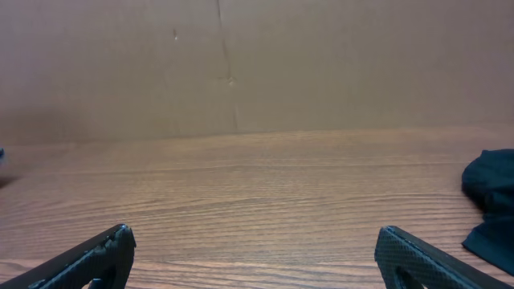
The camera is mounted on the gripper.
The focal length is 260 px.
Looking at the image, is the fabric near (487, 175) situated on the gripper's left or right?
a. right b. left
a

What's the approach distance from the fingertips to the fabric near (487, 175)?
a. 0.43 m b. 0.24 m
b

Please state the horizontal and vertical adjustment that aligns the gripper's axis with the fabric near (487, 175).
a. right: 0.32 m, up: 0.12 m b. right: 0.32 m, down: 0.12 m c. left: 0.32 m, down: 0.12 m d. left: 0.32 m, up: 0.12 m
b

